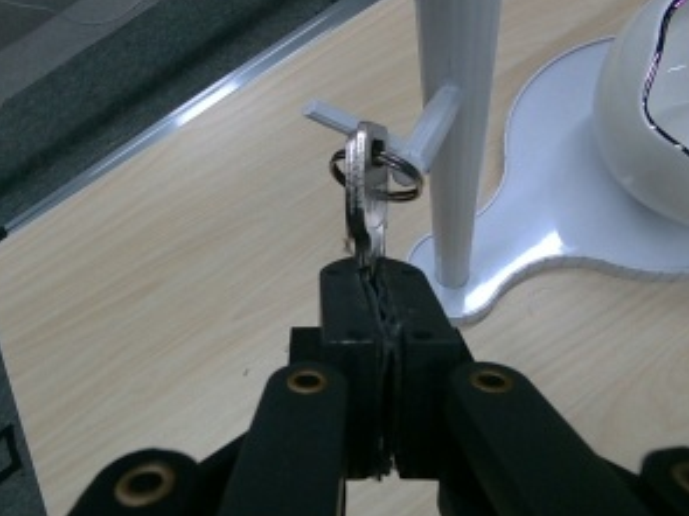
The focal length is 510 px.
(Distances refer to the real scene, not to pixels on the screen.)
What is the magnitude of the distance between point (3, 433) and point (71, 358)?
0.928 meters

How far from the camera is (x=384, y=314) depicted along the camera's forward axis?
92 millimetres

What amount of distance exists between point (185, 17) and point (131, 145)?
42.8cm

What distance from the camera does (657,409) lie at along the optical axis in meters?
0.279

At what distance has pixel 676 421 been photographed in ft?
0.904

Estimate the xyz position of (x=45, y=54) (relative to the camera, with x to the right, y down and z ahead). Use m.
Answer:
(-0.893, -0.607, 1.481)

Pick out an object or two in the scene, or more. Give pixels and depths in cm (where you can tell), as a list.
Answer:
- small peg (328, 115): 18.7 cm
- post (465, 115): 15.3 cm
- key (365, 222)

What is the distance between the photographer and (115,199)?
0.397m

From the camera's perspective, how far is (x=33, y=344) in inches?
14.24

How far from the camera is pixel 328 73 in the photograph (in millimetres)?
404

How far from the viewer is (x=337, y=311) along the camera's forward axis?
9.0 cm

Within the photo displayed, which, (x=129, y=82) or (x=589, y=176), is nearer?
(x=589, y=176)

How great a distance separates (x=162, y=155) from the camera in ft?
1.329

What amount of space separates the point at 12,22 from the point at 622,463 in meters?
1.963

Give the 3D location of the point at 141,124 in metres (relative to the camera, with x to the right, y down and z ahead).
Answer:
(-0.531, -0.348, 1.308)

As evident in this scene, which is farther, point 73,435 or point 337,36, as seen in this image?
point 337,36

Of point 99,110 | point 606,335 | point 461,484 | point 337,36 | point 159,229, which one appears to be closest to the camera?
point 461,484

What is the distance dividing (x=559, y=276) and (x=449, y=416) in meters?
0.270
